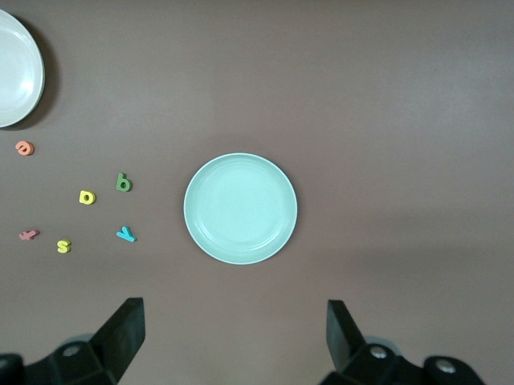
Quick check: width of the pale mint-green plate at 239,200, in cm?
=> It measures about 19.7 cm.
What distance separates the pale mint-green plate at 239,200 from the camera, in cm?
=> 56.1 cm.
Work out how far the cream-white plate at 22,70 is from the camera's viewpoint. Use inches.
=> The depth is 21.1 in.
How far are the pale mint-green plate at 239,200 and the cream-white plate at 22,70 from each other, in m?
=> That's roughly 0.442 m.
